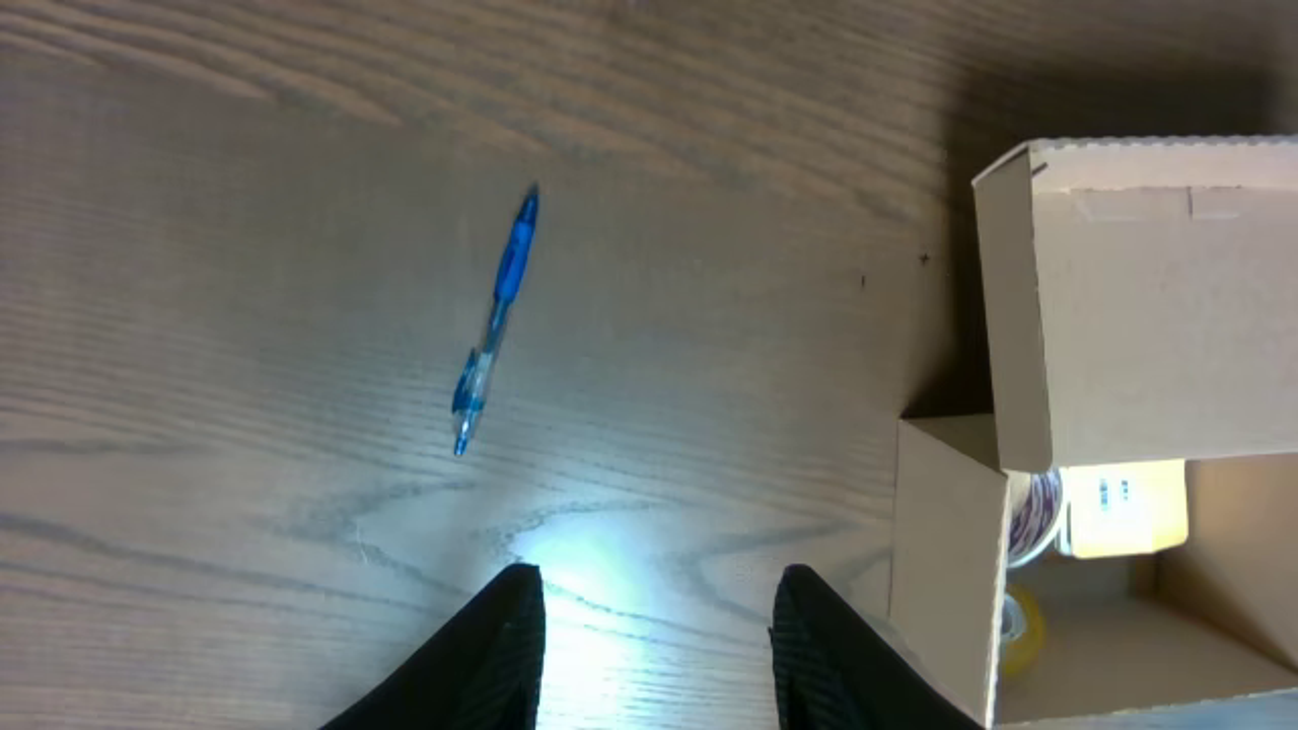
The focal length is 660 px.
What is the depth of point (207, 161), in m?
0.32
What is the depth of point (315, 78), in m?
0.32
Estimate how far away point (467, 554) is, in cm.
37.2
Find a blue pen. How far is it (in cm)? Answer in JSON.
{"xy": [475, 378], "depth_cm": 35.0}
